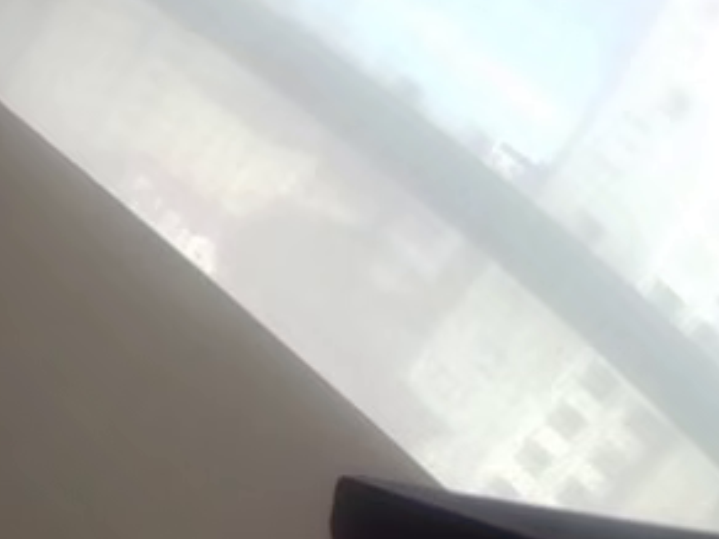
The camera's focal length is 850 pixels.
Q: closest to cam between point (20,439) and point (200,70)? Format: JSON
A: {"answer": "point (20,439)"}
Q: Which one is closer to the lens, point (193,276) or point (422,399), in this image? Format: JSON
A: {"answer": "point (193,276)"}
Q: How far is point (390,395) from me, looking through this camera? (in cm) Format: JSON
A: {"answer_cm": 72.1}
